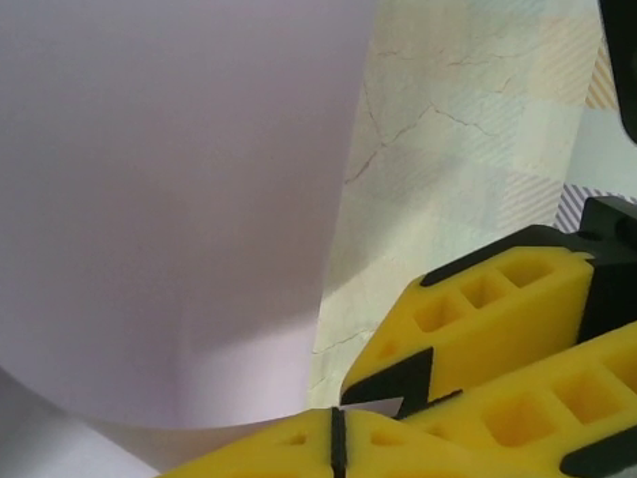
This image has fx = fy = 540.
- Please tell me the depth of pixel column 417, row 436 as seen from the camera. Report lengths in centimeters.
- Maybe 7.8 cm.
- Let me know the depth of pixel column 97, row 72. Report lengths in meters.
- Its depth is about 0.075 m.
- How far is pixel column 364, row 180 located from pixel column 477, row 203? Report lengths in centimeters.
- About 13.8 cm, straight-line.
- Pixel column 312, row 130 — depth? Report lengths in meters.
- It's about 0.125 m away.
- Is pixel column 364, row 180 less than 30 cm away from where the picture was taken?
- Yes.
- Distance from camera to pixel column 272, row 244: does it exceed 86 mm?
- Yes.
